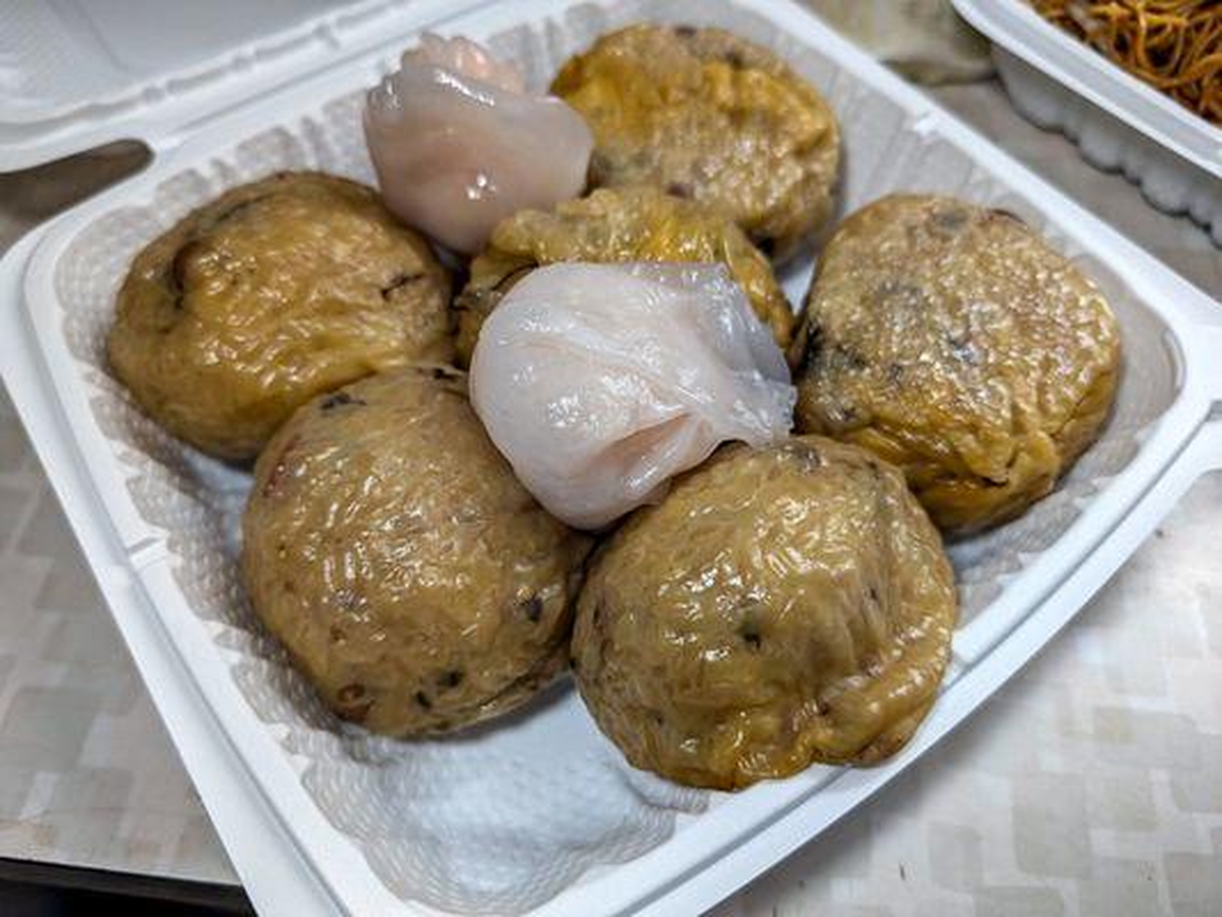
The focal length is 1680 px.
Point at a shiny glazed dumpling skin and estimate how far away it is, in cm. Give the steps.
Pixel: (766, 620)
Edges: (583, 698), (941, 542)
Span in the image = √((941 - 583)² + (698 - 542)²) = 391 px
True span ≈ 6.5 cm
Depth = focal length · true span / span in the image = 1680 · 6.5 / 391 = 27.9 cm
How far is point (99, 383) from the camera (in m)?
0.33
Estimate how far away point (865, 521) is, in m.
0.29
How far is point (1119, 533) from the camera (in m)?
0.31
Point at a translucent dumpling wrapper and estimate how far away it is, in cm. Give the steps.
Pixel: (624, 381)
Edges: (475, 406), (780, 354)
Span in the image = √((780 - 475)² + (406 - 354)²) = 309 px
True span ≈ 5.4 cm
Depth = focal length · true span / span in the image = 1680 · 5.4 / 309 = 29.4 cm
